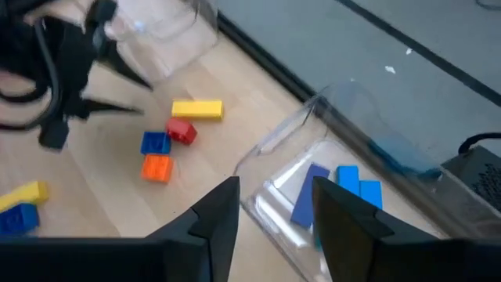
Input: In the wrist camera's frame, what's the left/right, up/down and forward/back translation from the blue block near (155, 145) to the orange cube near (159, 164)? Answer in millimeters.
Output: right by 9 millimetres; down by 24 millimetres; back by 10 millimetres
Input: Imagine sliding the red block near (180, 129) to where the blue block near (155, 145) is: how far left/right, up/down and forward/back does it go, by the camera's axes? Answer in millimeters.
Output: left by 35 millimetres; down by 21 millimetres; forward by 3 millimetres
Input: Would the orange cube near (159, 164) be too wide to fit between fingers spread 60 millimetres apart? Yes or no?
Output: no
Input: Hey, can you tell me if the blue block near (155, 145) is wider than 19 millimetres? Yes or no?
Output: yes
